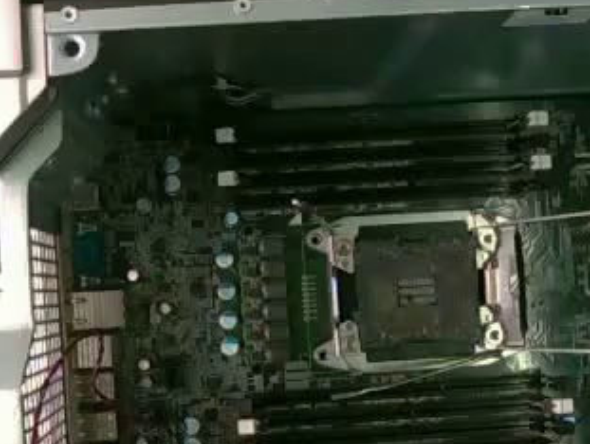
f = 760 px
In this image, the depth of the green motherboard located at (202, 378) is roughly 13.9 inches.
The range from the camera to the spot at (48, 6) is 8.5 inches.
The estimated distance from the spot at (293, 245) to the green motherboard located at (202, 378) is 3.0 inches.
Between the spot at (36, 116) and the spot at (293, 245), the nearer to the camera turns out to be the spot at (36, 116).
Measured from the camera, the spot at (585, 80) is 13.9 inches away.
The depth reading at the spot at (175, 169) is 14.0 inches.
